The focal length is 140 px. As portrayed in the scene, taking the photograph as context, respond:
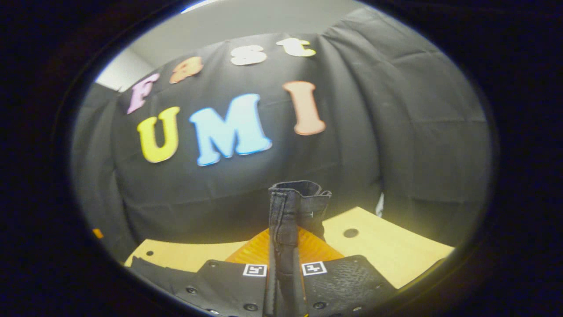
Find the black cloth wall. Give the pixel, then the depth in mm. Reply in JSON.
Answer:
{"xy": [396, 132], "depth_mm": 410}

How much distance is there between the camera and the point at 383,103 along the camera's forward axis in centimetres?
40.0

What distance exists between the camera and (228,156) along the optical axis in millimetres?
607

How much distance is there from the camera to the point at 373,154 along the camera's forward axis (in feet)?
1.972

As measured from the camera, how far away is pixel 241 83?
527 millimetres

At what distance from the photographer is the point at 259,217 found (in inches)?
27.14

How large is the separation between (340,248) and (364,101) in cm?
66.0

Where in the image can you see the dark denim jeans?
(290, 211)

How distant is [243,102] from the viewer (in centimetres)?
55.1

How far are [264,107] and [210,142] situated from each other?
0.295 m

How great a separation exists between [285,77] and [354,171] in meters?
0.605

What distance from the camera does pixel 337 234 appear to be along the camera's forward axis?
0.423 meters

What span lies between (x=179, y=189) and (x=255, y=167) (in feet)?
1.412

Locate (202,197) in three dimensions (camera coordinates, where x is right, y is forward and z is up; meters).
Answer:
(-0.372, 0.640, -0.141)

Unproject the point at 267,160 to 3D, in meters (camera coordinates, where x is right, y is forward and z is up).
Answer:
(-0.045, 0.624, 0.056)

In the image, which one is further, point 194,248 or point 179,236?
point 179,236

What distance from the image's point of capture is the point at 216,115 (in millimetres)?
556
